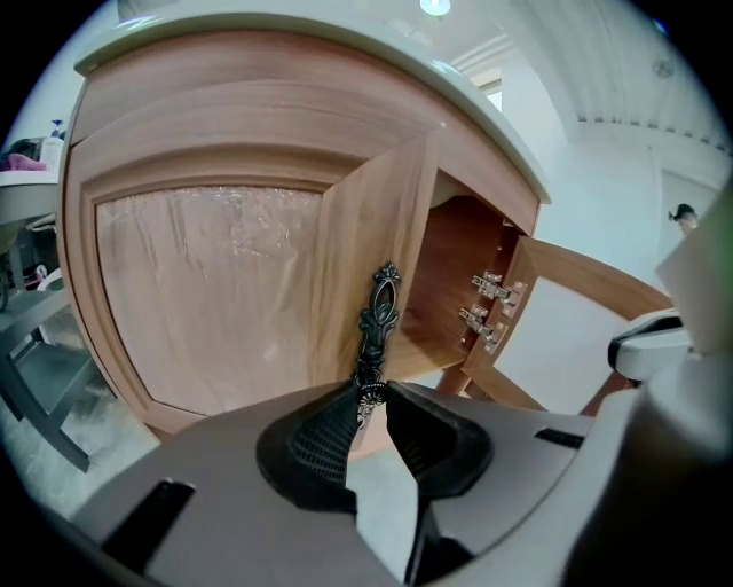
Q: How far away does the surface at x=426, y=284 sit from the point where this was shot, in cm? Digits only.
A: 46.5
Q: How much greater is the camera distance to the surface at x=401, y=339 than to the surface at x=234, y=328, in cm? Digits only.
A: 24.0
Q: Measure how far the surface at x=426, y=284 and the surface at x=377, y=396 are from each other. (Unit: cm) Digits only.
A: 41.7
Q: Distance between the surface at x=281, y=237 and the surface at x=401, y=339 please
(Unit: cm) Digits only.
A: 30.3
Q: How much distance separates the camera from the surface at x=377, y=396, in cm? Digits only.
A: 8.8
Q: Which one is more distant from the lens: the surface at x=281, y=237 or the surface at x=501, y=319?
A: surface at x=501, y=319
